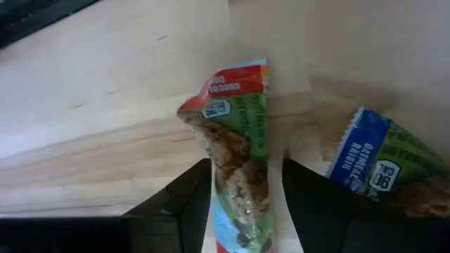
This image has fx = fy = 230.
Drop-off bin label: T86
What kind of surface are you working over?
A light wooden surface
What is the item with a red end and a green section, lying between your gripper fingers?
It looks like a wrapped snack bar in a colourful wrapper.
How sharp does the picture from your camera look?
The picture is rather soft and blurry, so the small print is hard to read.
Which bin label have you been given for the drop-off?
The drop-off bin label is T86.
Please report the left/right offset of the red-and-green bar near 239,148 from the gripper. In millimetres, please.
5 mm to the left
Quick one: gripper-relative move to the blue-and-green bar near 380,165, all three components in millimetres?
45 mm to the right / 15 mm up / 25 mm back
